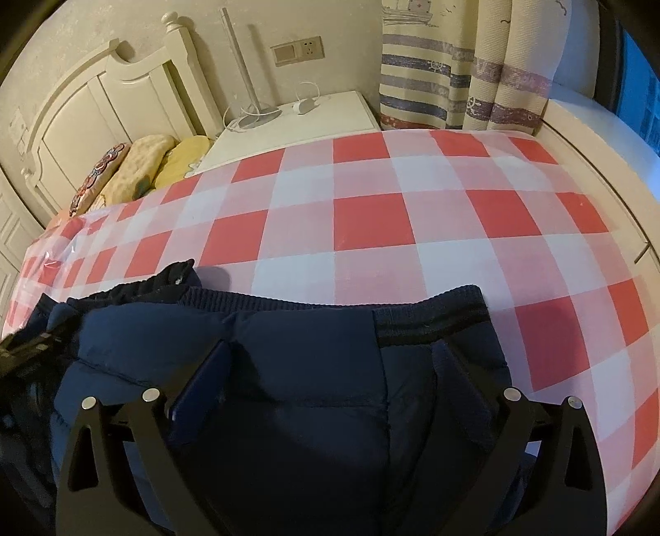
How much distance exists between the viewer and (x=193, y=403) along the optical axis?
7.4 cm

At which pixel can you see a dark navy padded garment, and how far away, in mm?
(313, 371), 112 mm

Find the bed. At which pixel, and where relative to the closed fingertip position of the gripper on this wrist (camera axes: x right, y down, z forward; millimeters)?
[412,256], offset (51, -46, 33)

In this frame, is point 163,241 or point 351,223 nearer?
point 351,223

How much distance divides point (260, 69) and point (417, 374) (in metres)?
0.972

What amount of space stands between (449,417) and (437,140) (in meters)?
0.259

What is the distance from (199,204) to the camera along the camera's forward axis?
0.782 ft

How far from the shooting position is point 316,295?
157mm

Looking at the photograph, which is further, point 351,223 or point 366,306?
point 351,223

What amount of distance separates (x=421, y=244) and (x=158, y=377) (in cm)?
18.1

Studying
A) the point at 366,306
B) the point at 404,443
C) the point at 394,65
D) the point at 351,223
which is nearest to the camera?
the point at 404,443

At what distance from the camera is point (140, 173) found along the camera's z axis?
623 mm

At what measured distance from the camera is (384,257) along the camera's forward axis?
0.164 m

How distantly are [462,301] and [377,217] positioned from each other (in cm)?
9.0

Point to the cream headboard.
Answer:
[103, 103]

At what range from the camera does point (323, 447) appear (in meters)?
0.092

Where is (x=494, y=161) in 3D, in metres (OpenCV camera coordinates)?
(0.166, -0.112, 0.206)

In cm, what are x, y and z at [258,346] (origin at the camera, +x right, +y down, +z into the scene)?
(-3.7, 3.8, 11.9)

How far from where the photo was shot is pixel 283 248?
0.183 m

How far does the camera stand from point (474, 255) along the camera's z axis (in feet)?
0.504
